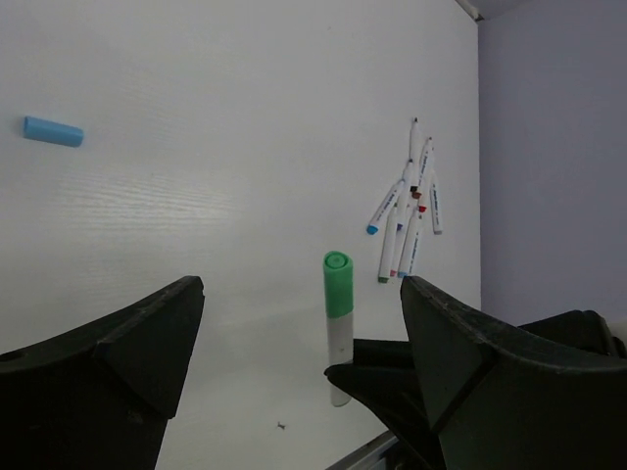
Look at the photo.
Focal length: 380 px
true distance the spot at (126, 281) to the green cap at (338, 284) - 0.185 m
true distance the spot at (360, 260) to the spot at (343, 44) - 0.259 m
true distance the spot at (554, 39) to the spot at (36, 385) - 0.912 m
